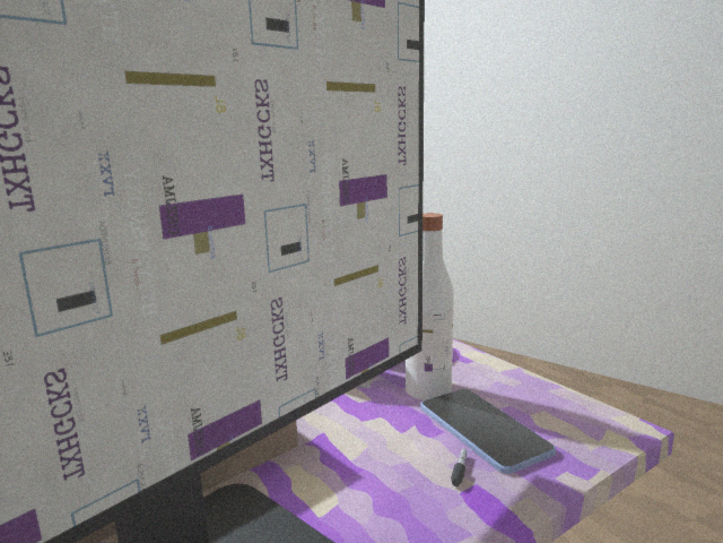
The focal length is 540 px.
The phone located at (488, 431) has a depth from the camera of 23.3 inches.
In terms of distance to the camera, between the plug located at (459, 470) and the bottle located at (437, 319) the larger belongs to the bottle.
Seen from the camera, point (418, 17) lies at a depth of 18.9 inches.
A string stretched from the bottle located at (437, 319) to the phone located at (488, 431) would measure 5.5 inches.
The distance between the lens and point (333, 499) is 19.8 inches.
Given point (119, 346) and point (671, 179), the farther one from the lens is point (671, 179).
